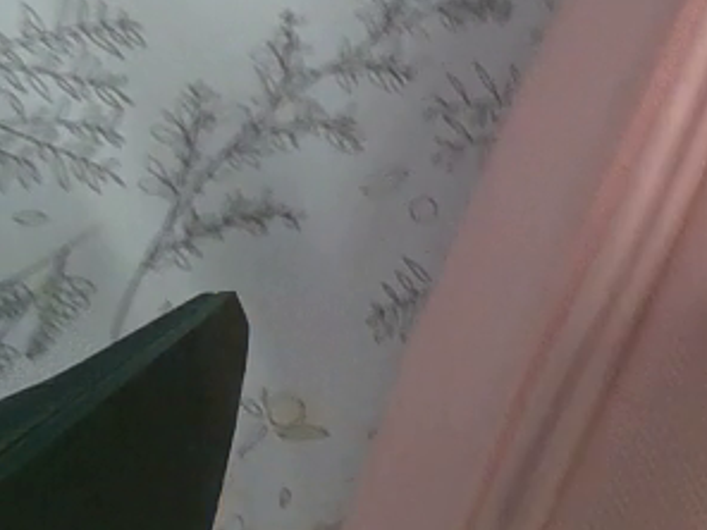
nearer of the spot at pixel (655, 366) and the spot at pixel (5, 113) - The spot at pixel (655, 366)
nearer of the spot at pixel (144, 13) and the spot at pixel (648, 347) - The spot at pixel (648, 347)
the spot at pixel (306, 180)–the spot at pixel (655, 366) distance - 0.111 meters
